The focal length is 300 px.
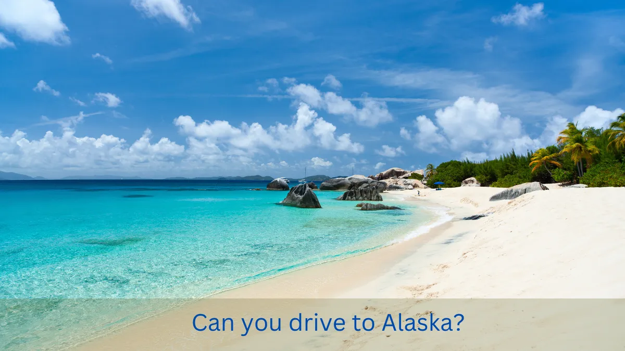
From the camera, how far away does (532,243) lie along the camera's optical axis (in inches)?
290

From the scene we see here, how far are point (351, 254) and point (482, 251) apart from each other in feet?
13.7

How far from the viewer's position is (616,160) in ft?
84.5

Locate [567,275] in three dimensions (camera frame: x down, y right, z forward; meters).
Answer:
(1.63, 4.14, 4.94)

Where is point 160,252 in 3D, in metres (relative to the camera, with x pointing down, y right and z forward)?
(2.87, -5.68, 11.32)

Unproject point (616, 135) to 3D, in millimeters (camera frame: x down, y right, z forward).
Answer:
(-3672, 28195, 28188)

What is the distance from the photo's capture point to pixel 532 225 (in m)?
8.77

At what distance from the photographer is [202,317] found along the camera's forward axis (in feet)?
19.8

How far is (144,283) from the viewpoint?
315 inches

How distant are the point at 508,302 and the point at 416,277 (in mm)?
3084

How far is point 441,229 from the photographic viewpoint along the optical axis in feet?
49.1

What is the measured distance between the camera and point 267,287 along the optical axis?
7.64 meters

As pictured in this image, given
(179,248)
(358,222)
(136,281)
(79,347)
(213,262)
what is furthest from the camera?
(358,222)

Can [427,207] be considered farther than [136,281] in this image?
Yes

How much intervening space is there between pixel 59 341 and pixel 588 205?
13.4m

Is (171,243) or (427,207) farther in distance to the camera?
(427,207)

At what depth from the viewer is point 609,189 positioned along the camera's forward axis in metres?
10.8

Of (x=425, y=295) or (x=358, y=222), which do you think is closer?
(x=425, y=295)

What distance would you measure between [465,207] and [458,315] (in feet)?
78.1

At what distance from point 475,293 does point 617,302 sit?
1.93 meters

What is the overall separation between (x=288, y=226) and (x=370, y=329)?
12.9 meters

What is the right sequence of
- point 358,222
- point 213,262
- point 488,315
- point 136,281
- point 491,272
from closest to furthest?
point 488,315 < point 491,272 < point 136,281 < point 213,262 < point 358,222

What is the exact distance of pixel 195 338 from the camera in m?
5.18
